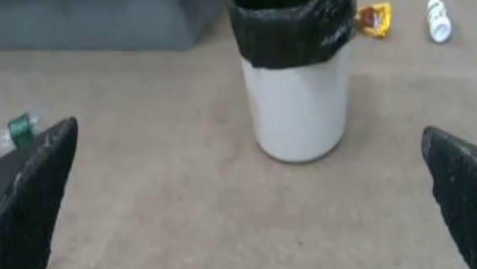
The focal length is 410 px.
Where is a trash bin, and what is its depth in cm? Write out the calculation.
Pixel: (273, 34)
Edges: (239, 47), (348, 60)
Size in the image = sqrt((348 - 239)**2 + (60 - 47)**2) = 110 px
Actual size ~ 20.1 cm
Distance from the camera = focal length * actual size / size in the image = 410 * 20.1 / 110 = 74.9 cm
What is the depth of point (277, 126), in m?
0.816
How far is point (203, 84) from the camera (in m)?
1.124
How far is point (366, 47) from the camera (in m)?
1.075
